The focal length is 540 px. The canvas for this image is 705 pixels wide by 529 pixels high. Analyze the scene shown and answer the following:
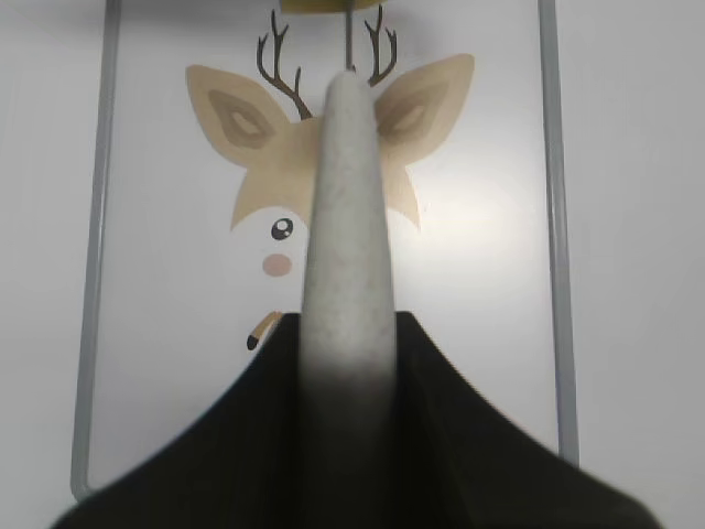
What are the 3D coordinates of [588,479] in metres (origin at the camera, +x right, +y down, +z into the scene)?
(0.027, 0.027, 0.064)

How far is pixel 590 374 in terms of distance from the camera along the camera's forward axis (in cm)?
23.5

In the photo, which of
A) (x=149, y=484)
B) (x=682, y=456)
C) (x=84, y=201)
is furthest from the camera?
(x=84, y=201)

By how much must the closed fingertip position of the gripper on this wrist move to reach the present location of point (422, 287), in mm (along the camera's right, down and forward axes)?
(33, -5, 129)

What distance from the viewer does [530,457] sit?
0.224 feet

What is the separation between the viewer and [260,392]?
8.5 centimetres

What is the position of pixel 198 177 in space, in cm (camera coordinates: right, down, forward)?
(-7.9, -3.3, 27.4)

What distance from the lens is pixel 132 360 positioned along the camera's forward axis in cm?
26.2

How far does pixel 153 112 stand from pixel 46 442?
17.1 centimetres

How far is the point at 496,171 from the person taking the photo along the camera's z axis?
0.255 metres

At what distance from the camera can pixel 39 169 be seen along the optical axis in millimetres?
288

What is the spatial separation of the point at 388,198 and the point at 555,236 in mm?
78

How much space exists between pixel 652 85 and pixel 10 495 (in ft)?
1.183

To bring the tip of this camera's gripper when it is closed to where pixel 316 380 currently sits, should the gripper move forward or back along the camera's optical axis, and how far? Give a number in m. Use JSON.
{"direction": "back", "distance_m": 0.033}

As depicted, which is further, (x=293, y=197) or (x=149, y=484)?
(x=293, y=197)

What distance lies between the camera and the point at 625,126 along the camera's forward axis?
0.251 meters

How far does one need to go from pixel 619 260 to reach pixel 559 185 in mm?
42

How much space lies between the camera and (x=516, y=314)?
0.796 ft

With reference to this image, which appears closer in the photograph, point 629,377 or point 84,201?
point 629,377

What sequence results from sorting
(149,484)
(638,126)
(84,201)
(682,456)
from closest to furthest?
1. (149,484)
2. (682,456)
3. (638,126)
4. (84,201)

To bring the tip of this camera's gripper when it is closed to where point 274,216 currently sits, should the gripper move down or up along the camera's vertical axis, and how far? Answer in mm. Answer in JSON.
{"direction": "up", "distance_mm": 39}

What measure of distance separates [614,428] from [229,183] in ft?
0.681

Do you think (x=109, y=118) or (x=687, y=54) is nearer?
(x=687, y=54)

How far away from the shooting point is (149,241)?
10.67 inches

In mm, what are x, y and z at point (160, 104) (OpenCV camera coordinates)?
(-102, -73, 284)

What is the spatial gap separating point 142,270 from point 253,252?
57 millimetres

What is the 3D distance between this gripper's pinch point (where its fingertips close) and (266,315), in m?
0.141
